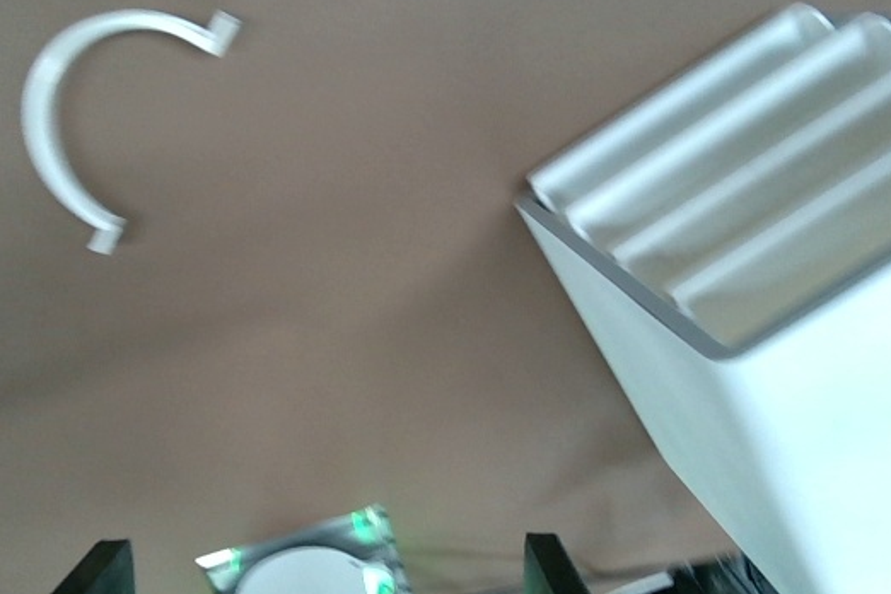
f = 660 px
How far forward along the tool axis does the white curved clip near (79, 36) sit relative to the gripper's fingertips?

approximately 301 mm

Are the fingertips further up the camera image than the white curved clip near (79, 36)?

no

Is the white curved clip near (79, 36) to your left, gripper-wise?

yes

